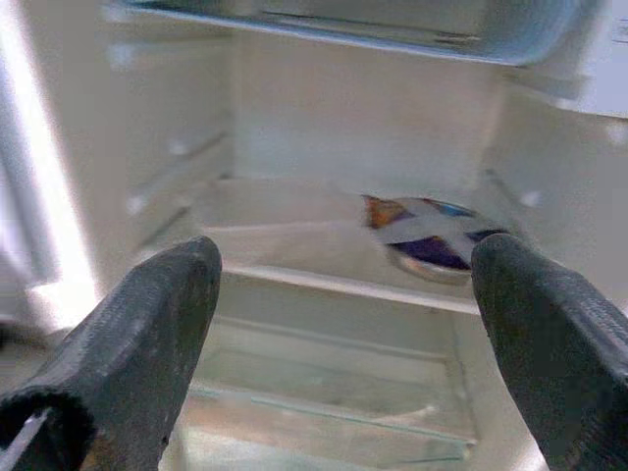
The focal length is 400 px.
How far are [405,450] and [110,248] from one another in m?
0.408

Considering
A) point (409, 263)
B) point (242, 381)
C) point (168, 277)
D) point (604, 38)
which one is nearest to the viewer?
point (168, 277)

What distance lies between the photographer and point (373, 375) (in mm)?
540

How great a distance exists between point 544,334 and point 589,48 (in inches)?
10.05

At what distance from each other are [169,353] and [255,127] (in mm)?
510

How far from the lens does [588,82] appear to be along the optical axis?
0.257 metres

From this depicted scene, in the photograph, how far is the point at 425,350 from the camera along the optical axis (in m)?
0.578

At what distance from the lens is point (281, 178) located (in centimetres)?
57.9

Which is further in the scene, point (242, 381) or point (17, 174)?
point (242, 381)

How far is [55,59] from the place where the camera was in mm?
259

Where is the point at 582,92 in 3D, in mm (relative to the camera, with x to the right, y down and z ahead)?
(176, -90, 260)

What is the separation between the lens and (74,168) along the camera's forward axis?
291mm

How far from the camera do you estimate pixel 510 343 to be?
0.275 feet

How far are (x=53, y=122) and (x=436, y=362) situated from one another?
52.2 cm

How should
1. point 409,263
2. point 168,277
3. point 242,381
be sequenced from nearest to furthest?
point 168,277 → point 409,263 → point 242,381

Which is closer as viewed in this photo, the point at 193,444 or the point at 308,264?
the point at 308,264

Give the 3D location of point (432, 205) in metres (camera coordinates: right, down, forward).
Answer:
(0.137, -0.028, 0.460)

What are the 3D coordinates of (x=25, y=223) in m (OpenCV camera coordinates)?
(-0.202, -0.005, 0.279)

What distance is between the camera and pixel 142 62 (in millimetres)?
343

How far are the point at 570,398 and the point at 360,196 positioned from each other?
1.311ft

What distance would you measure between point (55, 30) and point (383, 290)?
1.026ft

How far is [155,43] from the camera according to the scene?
1.167 ft

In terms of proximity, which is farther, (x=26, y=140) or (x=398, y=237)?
(x=398, y=237)
